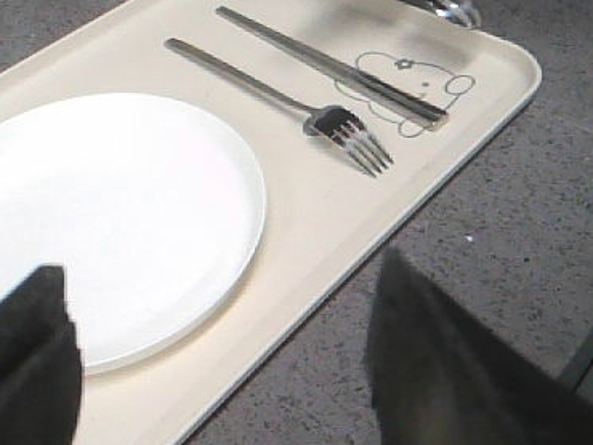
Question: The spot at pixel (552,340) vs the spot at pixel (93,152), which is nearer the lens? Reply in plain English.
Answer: Of the two, the spot at pixel (552,340) and the spot at pixel (93,152), the one nearest the camera is the spot at pixel (552,340).

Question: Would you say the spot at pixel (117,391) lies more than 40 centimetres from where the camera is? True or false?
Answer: False.

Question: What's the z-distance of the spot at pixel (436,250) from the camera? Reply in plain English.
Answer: The scene depth at the spot at pixel (436,250) is 38.7 centimetres.

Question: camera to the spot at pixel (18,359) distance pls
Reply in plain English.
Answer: Looking through the camera, the spot at pixel (18,359) is about 9.2 centimetres away.

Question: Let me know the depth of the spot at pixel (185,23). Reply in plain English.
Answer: The spot at pixel (185,23) is at a depth of 53.2 centimetres.

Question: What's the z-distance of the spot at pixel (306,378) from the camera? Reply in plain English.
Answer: Looking through the camera, the spot at pixel (306,378) is about 34.4 centimetres away.

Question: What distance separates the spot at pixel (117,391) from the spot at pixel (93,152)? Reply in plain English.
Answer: A straight line from the spot at pixel (117,391) to the spot at pixel (93,152) would be 15.5 centimetres long.

